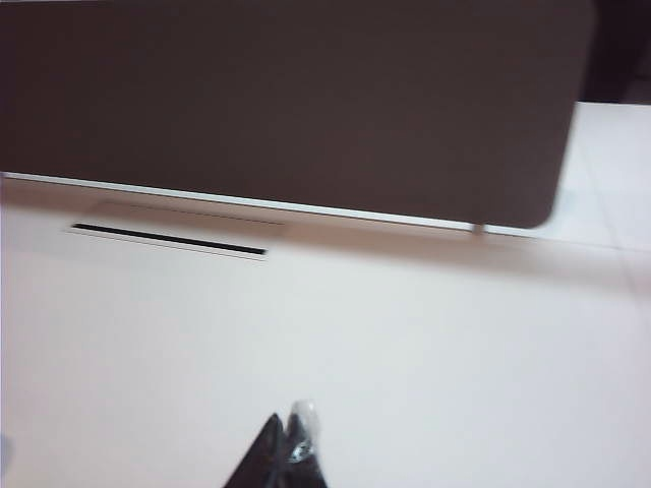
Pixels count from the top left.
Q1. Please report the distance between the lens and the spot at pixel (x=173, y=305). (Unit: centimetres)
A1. 64.1 centimeters

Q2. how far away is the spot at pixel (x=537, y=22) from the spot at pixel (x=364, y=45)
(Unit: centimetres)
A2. 21.1 centimeters

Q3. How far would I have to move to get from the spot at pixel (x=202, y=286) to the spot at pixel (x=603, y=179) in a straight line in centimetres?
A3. 77.6 centimeters

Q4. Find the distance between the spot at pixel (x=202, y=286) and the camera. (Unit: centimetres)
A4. 67.3 centimeters

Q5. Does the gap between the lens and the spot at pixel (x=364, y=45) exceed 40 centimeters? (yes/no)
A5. Yes

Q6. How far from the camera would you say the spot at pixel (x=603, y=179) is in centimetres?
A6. 90.5 centimeters

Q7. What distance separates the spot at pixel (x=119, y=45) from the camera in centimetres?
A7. 72.3 centimeters

